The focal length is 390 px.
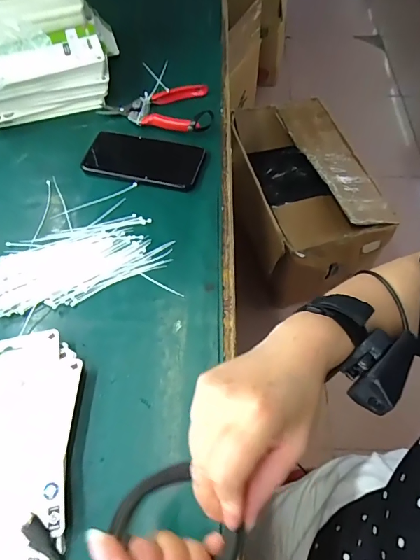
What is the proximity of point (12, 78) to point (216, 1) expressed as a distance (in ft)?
1.318

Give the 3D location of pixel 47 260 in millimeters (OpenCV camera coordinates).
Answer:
(-187, -22, 445)

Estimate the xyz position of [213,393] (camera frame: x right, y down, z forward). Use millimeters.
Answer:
(2, 73, 250)

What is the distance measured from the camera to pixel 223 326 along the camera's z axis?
0.407 meters

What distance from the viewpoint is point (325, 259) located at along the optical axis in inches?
40.95

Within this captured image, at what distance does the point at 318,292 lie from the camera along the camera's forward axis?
1146 millimetres

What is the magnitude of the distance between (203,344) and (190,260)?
100mm

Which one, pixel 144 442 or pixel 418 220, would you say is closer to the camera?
pixel 144 442

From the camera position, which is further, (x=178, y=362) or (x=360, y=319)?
(x=178, y=362)

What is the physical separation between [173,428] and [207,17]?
0.728m

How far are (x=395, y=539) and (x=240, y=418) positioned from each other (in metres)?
0.151

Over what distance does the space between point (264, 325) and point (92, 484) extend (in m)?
0.929

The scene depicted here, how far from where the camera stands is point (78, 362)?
14.88 inches

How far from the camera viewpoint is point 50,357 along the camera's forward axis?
0.382 meters

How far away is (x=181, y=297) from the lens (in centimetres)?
42.1

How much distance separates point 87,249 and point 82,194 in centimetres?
9.7

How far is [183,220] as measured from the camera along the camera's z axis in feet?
1.551

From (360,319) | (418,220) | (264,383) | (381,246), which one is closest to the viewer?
(264,383)

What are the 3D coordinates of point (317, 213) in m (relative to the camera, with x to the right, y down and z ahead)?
(0.289, -0.180, 1.042)

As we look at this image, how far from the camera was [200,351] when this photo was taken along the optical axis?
38.9 centimetres

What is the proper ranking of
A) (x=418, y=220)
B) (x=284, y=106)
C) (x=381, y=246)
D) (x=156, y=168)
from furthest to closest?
(x=418, y=220) > (x=284, y=106) > (x=381, y=246) > (x=156, y=168)

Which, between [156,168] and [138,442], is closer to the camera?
[138,442]

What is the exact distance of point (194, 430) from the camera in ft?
0.835
